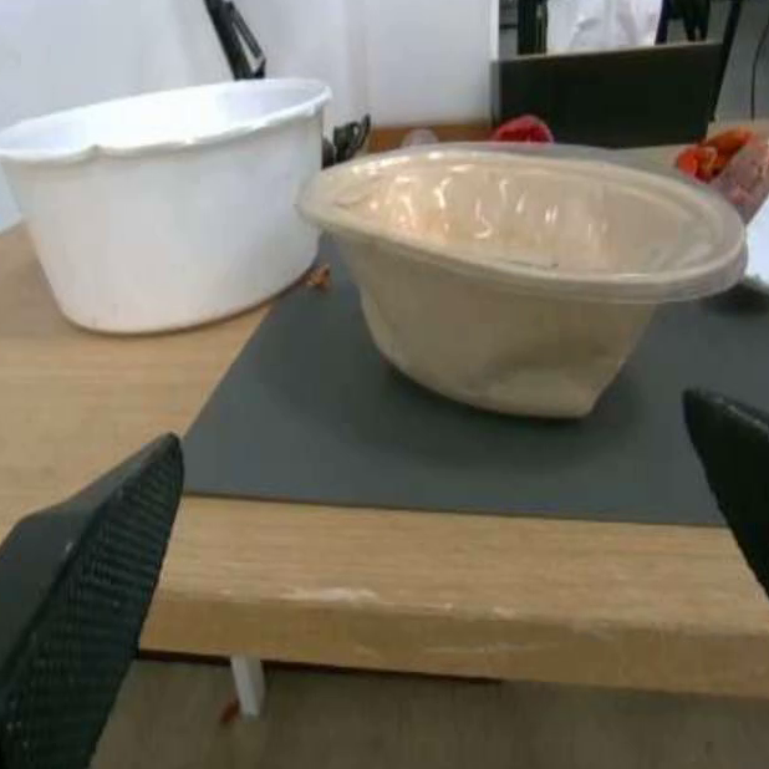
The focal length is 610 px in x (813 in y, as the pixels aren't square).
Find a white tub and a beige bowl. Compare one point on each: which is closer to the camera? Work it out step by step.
White tub: pixel (157, 197), depth ~ 33.6 cm
Beige bowl: pixel (514, 271), depth ~ 21.1 cm
Compare the depths: 21.1 < 33.6
Closer to the camera: beige bowl
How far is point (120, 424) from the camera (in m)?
0.303
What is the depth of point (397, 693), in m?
1.117
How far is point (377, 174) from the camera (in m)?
0.350
